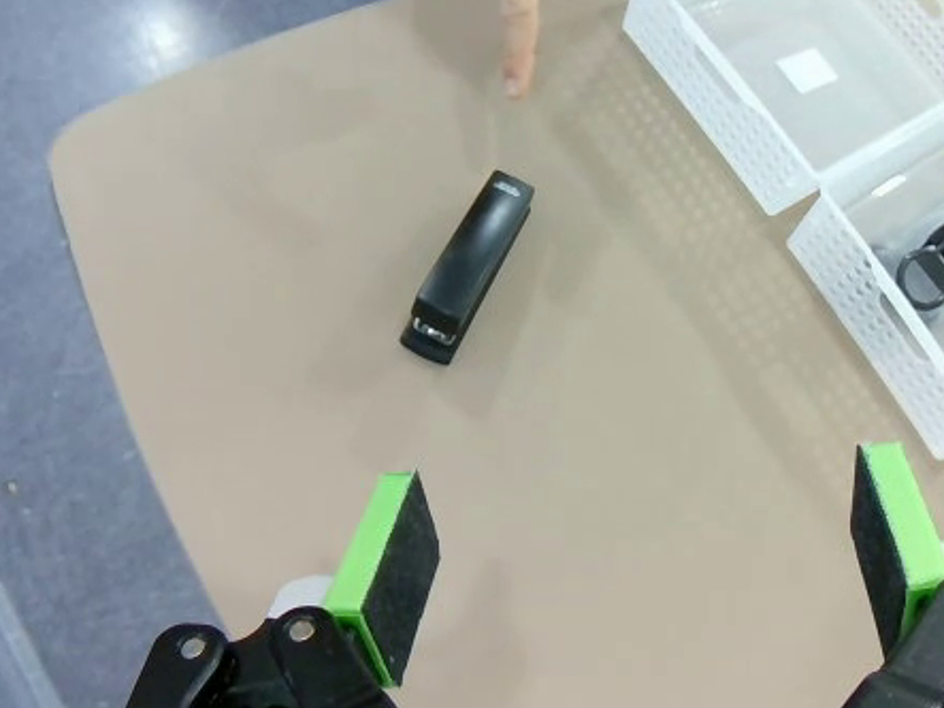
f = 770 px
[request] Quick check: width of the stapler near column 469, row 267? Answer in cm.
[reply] I'd say 3.2 centimetres.
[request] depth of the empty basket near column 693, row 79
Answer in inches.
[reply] 21.5 inches from the camera.
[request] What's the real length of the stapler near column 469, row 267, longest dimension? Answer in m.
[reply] Estimated 0.119 metres.
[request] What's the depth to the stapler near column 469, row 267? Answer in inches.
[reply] The stapler near column 469, row 267 sits about 16.6 inches away.
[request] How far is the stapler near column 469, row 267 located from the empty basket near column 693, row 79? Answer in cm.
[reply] Roughly 23.4 centimetres.
